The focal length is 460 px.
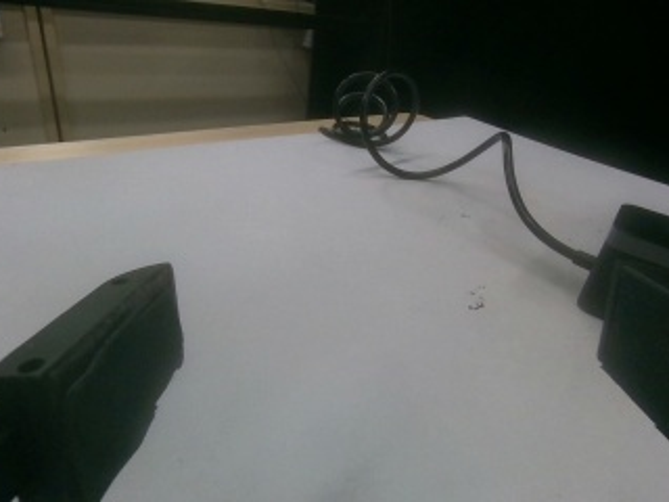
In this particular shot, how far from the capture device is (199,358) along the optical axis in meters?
0.206

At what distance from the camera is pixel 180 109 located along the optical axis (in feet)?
5.024

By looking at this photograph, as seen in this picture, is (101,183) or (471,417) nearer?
(471,417)

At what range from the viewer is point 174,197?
33.6 cm

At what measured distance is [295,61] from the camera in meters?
1.701

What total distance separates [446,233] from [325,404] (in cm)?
19.6

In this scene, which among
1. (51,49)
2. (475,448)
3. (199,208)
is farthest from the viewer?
(51,49)

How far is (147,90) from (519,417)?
1.519 meters

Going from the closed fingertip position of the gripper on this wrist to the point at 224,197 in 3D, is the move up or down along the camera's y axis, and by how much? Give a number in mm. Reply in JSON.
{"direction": "up", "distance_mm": 48}

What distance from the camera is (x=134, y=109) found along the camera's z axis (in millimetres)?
1443

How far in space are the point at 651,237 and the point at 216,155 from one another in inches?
13.49

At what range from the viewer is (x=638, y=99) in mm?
708

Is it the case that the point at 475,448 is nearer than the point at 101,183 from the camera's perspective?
Yes

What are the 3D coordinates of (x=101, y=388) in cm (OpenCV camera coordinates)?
(-3.3, 2.0, 6.5)

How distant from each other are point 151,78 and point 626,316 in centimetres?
158.1

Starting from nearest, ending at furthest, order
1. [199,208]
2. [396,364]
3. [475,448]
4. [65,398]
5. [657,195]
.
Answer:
[65,398], [475,448], [396,364], [199,208], [657,195]

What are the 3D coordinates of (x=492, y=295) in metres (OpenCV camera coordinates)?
(0.100, 0.028, 0.284)

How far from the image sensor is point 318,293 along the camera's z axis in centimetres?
26.0

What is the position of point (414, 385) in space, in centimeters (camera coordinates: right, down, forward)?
(3.7, 6.2, 20.9)

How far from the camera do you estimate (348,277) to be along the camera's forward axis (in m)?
0.278

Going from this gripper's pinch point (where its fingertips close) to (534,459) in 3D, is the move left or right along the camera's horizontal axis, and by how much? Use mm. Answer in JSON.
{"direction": "right", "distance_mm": 70}

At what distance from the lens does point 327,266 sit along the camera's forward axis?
0.286m

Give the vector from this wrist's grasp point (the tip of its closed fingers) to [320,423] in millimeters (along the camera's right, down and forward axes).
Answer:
(-18, 63, 71)

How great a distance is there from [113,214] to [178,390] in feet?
0.534

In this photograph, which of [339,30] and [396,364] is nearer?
[396,364]

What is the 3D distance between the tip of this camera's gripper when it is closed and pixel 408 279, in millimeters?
176

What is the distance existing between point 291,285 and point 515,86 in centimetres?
80.0
